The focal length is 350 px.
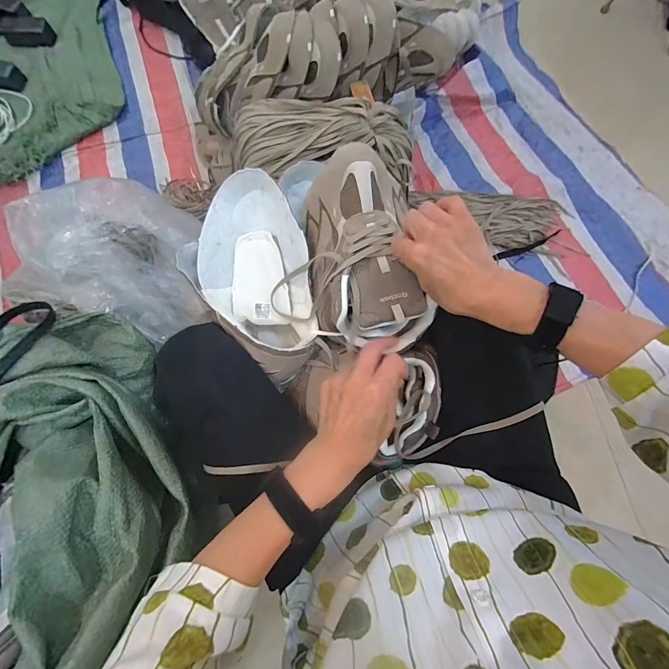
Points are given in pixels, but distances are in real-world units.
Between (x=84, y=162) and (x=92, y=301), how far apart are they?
61.2cm

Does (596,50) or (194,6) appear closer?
(194,6)

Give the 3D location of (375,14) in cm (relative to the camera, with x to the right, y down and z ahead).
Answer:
(6.8, -52.5, 57.3)

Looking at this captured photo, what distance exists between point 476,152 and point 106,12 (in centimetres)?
114.5

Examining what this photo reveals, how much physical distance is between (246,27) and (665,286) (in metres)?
1.09

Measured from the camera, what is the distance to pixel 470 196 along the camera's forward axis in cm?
89.3

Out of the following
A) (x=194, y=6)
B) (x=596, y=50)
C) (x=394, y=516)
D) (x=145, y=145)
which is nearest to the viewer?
(x=394, y=516)

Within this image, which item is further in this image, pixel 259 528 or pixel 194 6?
pixel 194 6

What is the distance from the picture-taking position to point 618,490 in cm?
70.7

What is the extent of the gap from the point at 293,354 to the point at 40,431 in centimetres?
29.3

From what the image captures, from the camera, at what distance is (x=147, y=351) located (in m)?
0.51

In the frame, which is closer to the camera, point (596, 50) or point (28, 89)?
point (28, 89)

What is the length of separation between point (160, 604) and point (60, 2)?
1543 mm

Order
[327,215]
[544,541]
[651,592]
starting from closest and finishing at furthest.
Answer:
1. [651,592]
2. [544,541]
3. [327,215]

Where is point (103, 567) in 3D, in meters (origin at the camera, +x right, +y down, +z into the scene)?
(-0.236, 0.238, 0.358)

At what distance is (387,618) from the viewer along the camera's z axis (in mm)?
260

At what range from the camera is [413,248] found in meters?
0.33

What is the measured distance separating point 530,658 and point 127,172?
3.845 ft

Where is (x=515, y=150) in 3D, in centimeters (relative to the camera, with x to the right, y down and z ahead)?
(48.7, -49.5, 94.2)

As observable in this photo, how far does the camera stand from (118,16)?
3.349ft

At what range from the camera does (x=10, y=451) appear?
0.40 metres

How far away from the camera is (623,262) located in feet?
2.92

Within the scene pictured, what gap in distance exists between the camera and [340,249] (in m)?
0.42
